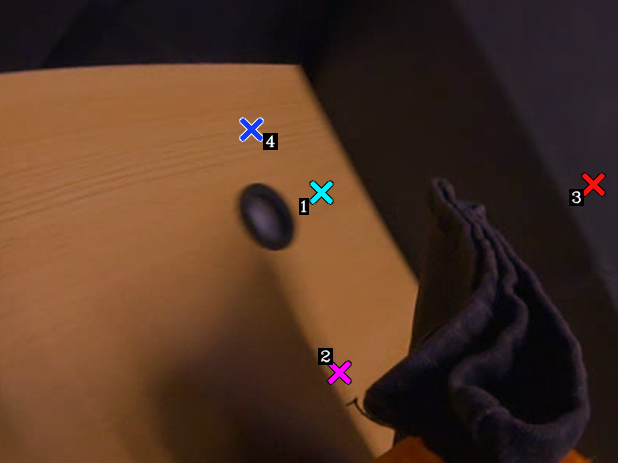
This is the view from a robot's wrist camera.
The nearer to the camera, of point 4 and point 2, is point 2.
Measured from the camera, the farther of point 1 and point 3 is point 1.
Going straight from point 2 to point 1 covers 18.0 centimetres.
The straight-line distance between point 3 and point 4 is 28.5 centimetres.
